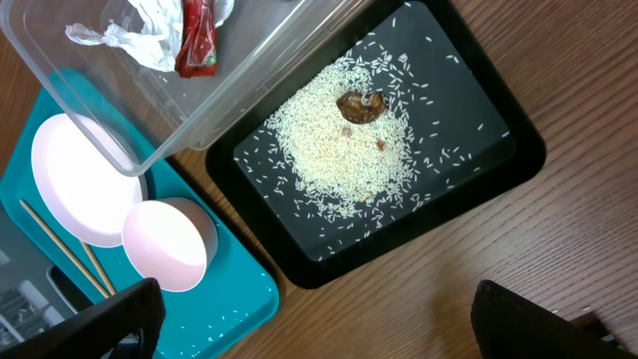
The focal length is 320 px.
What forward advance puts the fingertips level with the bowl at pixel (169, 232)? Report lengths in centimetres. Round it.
about 27 cm
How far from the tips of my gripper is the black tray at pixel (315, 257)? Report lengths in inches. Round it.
about 12 in
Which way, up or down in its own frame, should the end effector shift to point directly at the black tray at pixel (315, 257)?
down
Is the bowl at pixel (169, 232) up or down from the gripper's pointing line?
down
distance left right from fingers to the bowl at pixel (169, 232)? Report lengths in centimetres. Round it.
left by 19 cm
